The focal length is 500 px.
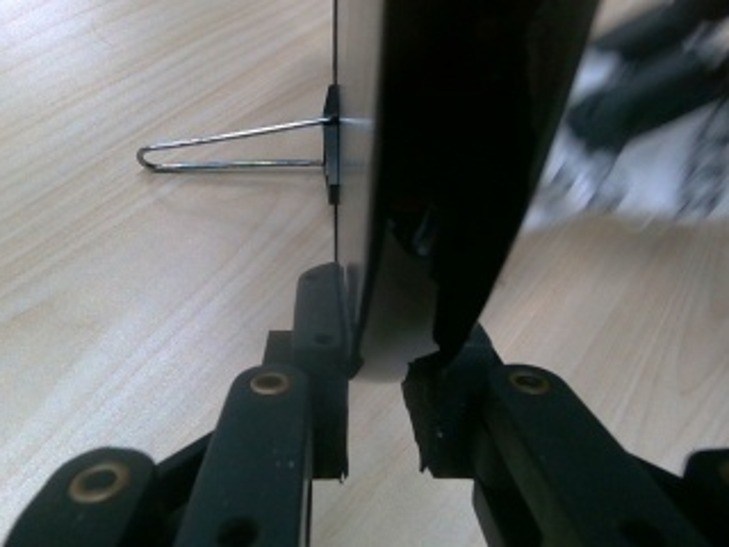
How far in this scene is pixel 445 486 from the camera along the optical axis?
0.163m

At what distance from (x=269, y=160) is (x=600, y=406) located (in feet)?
0.514

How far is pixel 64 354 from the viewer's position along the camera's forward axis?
0.482ft

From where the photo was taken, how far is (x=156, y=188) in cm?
17.9

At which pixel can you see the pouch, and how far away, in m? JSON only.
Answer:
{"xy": [465, 147], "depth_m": 0.047}

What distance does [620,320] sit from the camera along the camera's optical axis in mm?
209

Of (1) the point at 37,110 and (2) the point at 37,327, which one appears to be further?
(1) the point at 37,110

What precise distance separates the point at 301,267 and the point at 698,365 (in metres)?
0.164

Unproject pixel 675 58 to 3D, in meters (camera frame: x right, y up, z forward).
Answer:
(0.087, 0.061, 0.146)

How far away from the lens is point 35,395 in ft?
0.459

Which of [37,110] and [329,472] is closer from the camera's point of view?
[329,472]

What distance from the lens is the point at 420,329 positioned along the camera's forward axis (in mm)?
70

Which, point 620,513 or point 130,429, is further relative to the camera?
point 130,429

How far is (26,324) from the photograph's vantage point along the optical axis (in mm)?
147

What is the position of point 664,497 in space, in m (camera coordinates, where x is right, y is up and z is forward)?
(0.031, -0.024, 0.054)

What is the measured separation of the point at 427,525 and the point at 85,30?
0.233 m

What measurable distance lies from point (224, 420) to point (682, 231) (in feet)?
0.799

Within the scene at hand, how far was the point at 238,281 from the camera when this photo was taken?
0.565 feet
